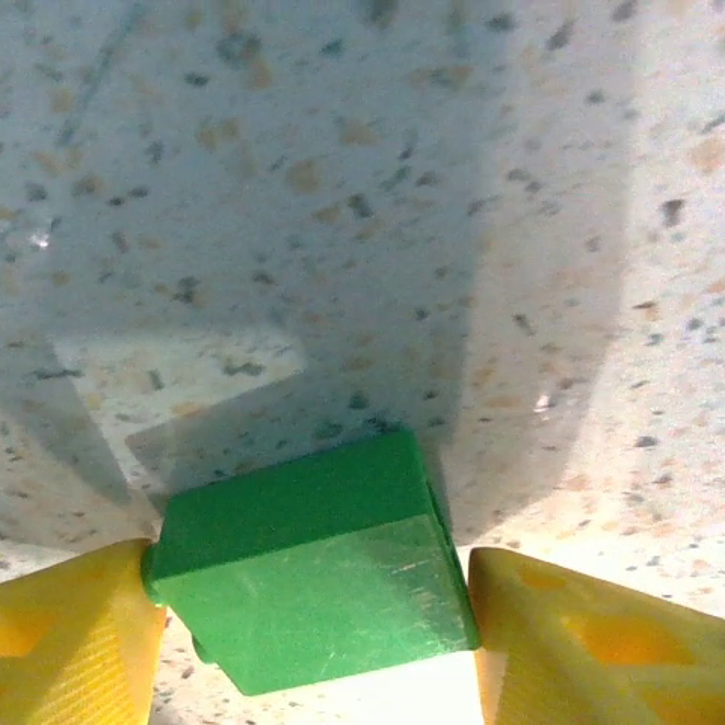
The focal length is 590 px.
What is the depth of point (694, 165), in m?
0.065
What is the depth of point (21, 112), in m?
0.060
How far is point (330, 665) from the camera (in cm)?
8.9
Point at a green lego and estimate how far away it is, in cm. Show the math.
Position in the image: (305, 562)
Edges: (173, 610), (449, 535)
Apparent span = sqrt((449 - 173)**2 + (610 - 535)**2) = 286 px
Real span ~ 3.9 cm
Distance from the camera = focal length * real span / apparent span = 590 * 3.9 / 286 = 8.0 cm
